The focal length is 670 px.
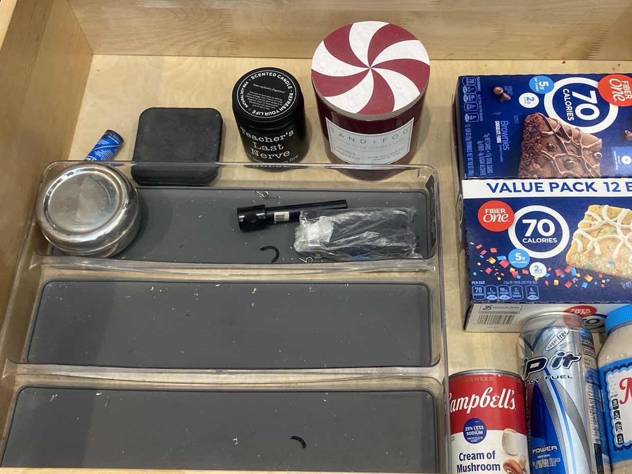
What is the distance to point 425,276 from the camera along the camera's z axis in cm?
73

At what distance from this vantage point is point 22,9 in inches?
29.8

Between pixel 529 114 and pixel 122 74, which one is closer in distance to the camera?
pixel 529 114

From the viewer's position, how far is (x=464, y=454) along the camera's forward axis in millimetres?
604

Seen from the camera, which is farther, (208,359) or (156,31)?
(156,31)

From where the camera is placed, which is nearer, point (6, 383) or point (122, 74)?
point (6, 383)

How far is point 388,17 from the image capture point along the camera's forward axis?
84 centimetres

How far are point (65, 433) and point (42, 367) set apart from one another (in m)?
0.08

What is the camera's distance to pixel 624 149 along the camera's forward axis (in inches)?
28.7

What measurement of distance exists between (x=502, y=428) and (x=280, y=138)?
0.39 m

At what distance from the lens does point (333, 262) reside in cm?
74

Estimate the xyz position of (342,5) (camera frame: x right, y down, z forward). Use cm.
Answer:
(3, -28, 83)

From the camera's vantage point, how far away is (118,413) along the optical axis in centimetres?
68

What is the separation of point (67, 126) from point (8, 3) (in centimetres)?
17

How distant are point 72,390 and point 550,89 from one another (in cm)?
62

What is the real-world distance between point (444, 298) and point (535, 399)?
155 mm

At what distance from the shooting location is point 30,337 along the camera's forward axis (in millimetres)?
725

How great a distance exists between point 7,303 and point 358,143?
410 mm

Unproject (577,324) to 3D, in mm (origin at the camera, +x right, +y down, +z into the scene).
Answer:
(257, 86, 645)

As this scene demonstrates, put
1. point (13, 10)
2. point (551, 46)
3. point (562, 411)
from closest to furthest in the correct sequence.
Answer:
point (562, 411), point (13, 10), point (551, 46)

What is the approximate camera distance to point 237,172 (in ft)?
2.71

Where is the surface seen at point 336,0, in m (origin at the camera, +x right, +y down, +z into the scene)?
(0.03, -0.29, 0.82)

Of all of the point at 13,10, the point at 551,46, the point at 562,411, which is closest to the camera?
the point at 562,411
